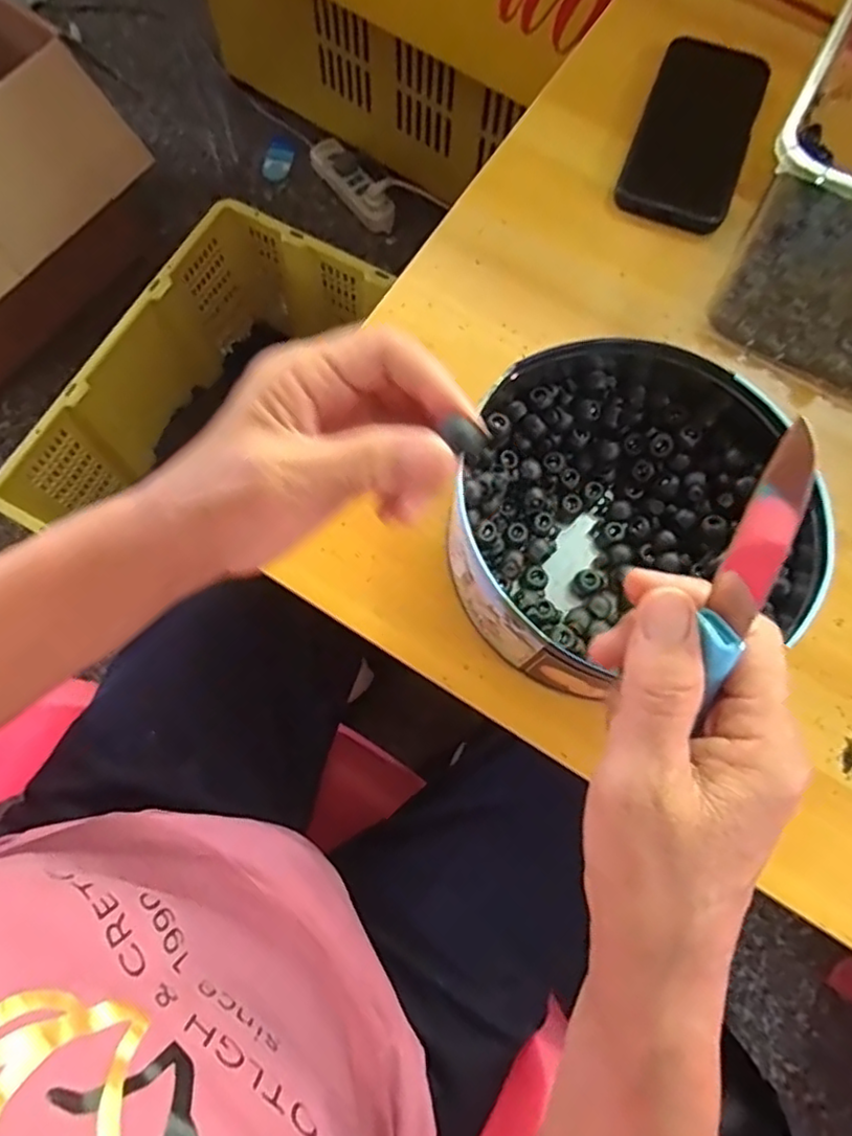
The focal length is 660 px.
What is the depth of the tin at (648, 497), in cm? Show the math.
Opposite edges: (448, 519), (833, 519)
Real span across the view ~ 21.9 cm
Apparent span = 833 - 448 = 385 px
Depth = focal length * real span / apparent span = 660 * 21.9 / 385 = 37.5 cm
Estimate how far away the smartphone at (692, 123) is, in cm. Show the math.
Opposite edges: (722, 46), (662, 224)
Real span across the view ~ 13.8 cm
Apparent span = sqrt((722 - 662)**2 + (224 - 46)**2) = 188 px
Depth = focal length * real span / apparent span = 660 * 13.8 / 188 = 48.4 cm
